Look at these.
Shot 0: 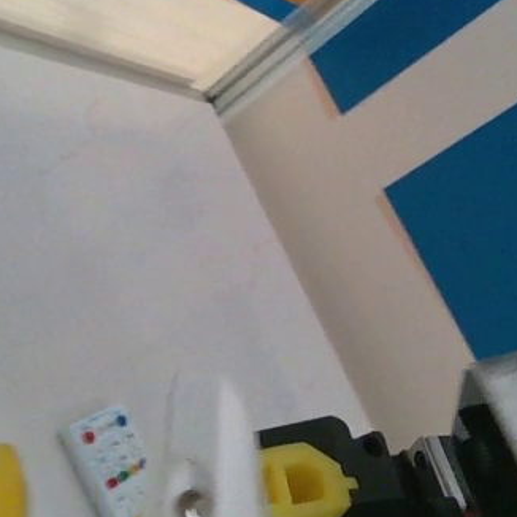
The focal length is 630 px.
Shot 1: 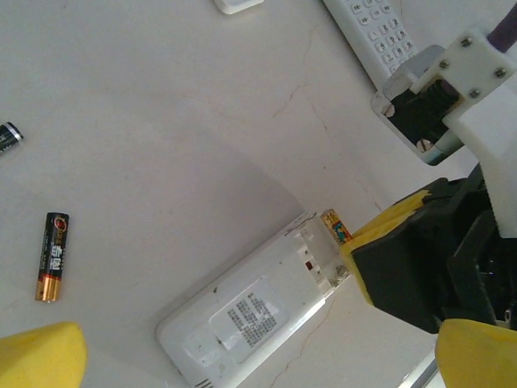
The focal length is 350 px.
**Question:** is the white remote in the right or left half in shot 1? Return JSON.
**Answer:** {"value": "right"}

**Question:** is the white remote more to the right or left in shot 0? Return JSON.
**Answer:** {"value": "left"}

